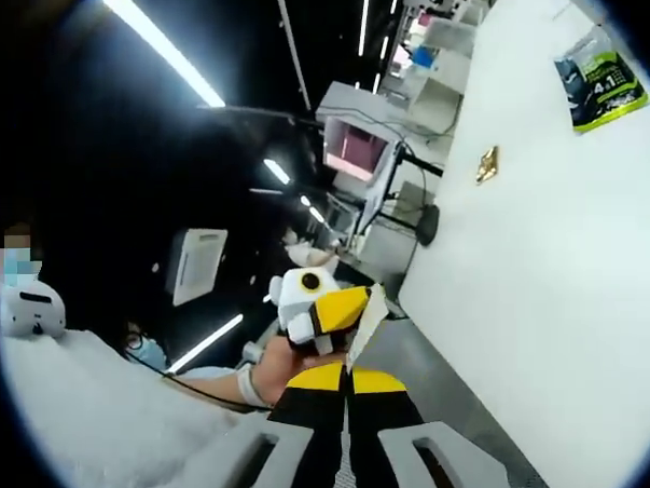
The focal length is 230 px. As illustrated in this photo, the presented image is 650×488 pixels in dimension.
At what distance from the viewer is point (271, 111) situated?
54.8 centimetres

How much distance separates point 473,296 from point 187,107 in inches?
96.53

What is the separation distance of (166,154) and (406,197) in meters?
2.275

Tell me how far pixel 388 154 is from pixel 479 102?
35.0 centimetres

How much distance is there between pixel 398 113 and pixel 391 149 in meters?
3.773

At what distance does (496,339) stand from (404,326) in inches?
9.37

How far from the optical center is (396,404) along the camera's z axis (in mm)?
66

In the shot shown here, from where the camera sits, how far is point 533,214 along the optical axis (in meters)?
0.157

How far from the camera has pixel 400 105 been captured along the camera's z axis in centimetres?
310.1

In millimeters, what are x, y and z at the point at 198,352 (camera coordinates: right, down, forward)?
(-2154, 1752, 3085)

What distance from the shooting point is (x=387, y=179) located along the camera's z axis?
0.619 metres

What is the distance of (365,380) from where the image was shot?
3.45 inches

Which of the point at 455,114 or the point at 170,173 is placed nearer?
the point at 170,173

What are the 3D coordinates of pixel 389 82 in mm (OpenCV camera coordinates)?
(1413, -3824, 4218)

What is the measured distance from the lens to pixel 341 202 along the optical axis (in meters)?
1.513

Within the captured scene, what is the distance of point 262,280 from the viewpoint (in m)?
4.900

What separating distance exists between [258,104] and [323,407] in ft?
11.570

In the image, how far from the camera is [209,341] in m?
3.389

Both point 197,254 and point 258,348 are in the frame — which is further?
point 258,348

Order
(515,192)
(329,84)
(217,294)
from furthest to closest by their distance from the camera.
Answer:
(329,84) > (217,294) > (515,192)

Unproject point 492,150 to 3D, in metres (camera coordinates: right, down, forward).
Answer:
(0.266, -0.160, 0.276)

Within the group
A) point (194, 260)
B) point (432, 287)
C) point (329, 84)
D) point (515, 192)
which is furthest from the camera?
point (329, 84)

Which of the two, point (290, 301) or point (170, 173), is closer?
point (290, 301)
